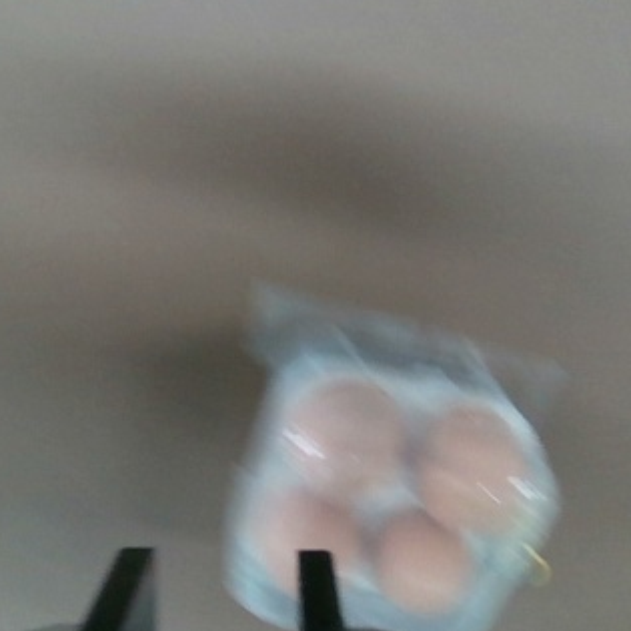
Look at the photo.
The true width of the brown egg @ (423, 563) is 0.037 meters.
